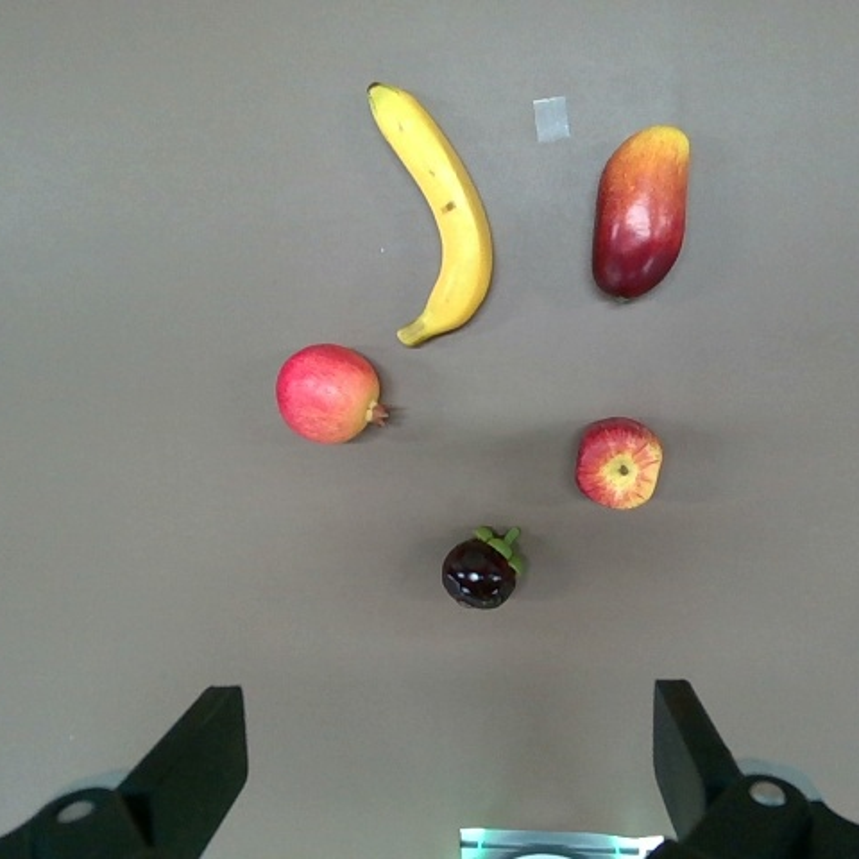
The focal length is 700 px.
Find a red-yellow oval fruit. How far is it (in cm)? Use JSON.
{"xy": [641, 201], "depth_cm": 47.0}
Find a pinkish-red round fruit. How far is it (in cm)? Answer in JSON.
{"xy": [326, 383], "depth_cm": 51.2}
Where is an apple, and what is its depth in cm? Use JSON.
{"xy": [621, 451], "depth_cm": 51.1}
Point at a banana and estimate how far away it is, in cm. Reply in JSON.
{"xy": [414, 135], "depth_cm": 49.2}
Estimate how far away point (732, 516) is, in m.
0.577
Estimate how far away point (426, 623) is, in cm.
62.5
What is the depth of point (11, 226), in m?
0.566
